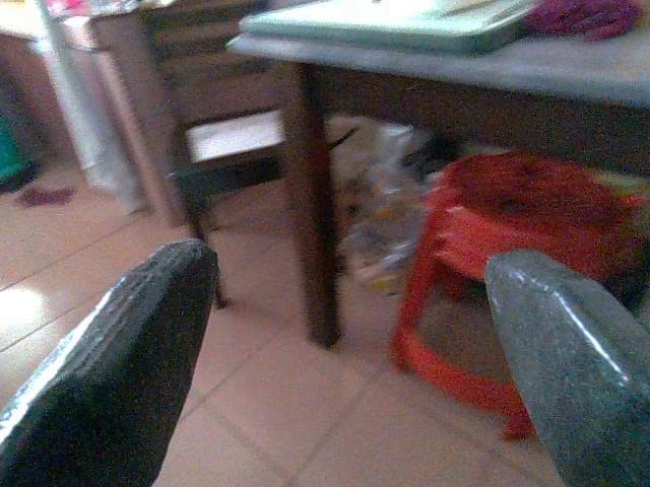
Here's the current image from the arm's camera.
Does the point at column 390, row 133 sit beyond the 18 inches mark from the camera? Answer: Yep
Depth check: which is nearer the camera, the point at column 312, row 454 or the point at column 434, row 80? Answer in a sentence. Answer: Between the point at column 312, row 454 and the point at column 434, row 80, the lens is nearest to the point at column 434, row 80.
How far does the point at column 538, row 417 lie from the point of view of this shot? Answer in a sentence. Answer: From the lens, the point at column 538, row 417 is about 3.1 inches away.
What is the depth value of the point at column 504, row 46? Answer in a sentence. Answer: Along the camera's viewing axis, the point at column 504, row 46 is 17.1 inches out.
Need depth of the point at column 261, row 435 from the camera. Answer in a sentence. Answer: The range from the camera to the point at column 261, row 435 is 34.6 inches.
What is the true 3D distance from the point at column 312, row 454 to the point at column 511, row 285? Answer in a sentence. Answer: The estimated distance from the point at column 511, row 285 to the point at column 312, row 454 is 34.4 inches.
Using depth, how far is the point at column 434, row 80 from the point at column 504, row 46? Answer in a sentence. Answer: The direct distance between the point at column 434, row 80 and the point at column 504, row 46 works out to 3.1 inches.
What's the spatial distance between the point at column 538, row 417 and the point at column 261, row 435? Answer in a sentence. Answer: The 3D distance between the point at column 538, row 417 and the point at column 261, row 435 comes to 35.8 inches.
